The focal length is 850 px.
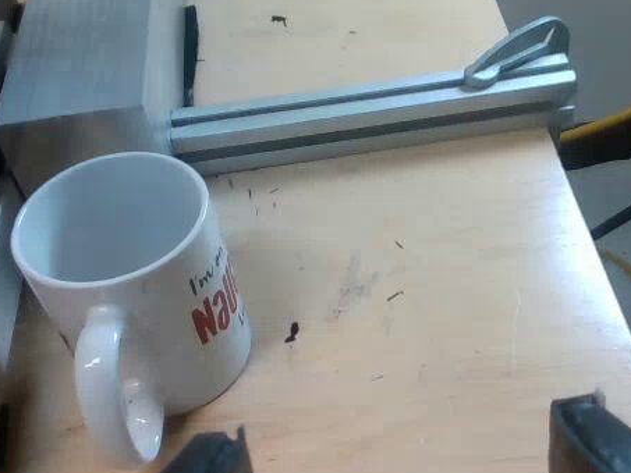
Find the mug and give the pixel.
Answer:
[138,285]

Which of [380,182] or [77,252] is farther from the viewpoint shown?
[380,182]

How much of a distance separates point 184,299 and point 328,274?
115 mm

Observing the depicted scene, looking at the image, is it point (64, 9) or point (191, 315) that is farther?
point (64, 9)

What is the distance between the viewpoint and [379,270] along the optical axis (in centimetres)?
45.1

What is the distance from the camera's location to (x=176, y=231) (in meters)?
0.413

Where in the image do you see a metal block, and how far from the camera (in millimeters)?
[75, 63], 481 millimeters

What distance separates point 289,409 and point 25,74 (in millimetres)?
235

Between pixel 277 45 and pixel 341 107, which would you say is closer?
pixel 341 107

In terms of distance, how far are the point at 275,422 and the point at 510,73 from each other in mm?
256

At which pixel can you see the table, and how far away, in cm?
[445, 313], 42.4 cm

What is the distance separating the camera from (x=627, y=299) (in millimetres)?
1395

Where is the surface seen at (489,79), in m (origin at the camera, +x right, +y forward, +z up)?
(0.102, 0.499, 0.091)

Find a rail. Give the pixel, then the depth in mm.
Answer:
[375,105], 502 mm

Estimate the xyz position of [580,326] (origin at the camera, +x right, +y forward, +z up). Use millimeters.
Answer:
(129, 408, -44)

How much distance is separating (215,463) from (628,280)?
56.06 inches

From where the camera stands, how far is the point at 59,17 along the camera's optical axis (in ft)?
1.706

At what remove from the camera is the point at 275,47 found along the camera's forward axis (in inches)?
24.34

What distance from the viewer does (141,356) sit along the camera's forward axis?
36.1 centimetres

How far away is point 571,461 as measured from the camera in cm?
10.9

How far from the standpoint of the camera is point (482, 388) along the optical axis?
1.276ft
